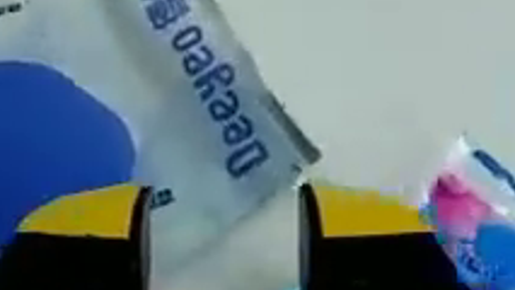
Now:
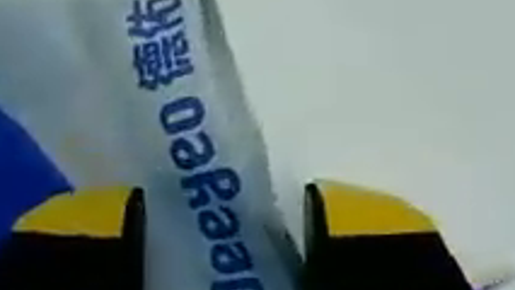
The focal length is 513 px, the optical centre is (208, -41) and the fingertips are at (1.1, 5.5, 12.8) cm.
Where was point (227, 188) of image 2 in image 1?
[227, 77]
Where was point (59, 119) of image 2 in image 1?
[94, 66]
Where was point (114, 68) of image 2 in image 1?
[133, 24]
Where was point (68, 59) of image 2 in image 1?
[97, 26]
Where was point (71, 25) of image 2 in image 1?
[95, 4]
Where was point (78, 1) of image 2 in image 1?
out of view
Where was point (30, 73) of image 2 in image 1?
[69, 40]
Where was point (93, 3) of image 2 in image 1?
out of view
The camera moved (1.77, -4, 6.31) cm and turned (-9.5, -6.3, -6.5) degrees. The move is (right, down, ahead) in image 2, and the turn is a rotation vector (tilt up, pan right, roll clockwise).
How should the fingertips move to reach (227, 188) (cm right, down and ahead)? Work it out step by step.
Same point in image 1: (227, 77)
Lens distortion: noticeable, but triangulation still works here
With the camera's turn undone = (227, 77) rotated by (9.5, 6.3, 6.5) degrees = (274, -5)
Parallax in y = -5 - 188 = -193 px
Pixels from centre = -5 - (-41) = 36 px
Depth = (focal length × move down - pixels from centre × move ahead) / parallax = (513 × (-4) - 36 × 6.31) / (-193) = (-2052 - 227.16) / (-193) = -2279.16 / (-193) = 11.8 cm
Right of the camera ≈ 0.5 cm
Down from the camera ≈ 5.7 cm
Offset = (right, down, depth) - fingertips = (0.5, 5.7, 11.8) - (1.1, 5.5, 12.8) = (-0.6, 0.2, -1.0) cm
Between the fingers? yes
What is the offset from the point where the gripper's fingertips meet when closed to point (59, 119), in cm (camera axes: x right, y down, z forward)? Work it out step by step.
Same point in image 1: (94, 66)
Lens distortion: noticeable, but triangulation still works here
With the camera's turn undone = (94, 66) rotated by (9.5, 6.3, 6.5) degrees = (147, -31)
Parallax in y = -31 - 119 = -150 px
Pixels from centre = -31 - (-41) = 10 px
Depth = (focal length × move down - pixels from centre × move ahead) / parallax = (513 × (-4) - 10 × 6.31) / (-150) = (-2052 - 63.1) / (-150) = -2115.1 / (-150) = 14.1 cm
Right of the camera ≈ -4.4 cm
Down from the camera ≈ 4.7 cm
Offset = (right, down, depth) - fingertips = (-4.4, 4.7, 14.1) - (1.1, 5.5, 12.8) = (-5.5, -0.8, 1.3) cm
Between the fingers? no
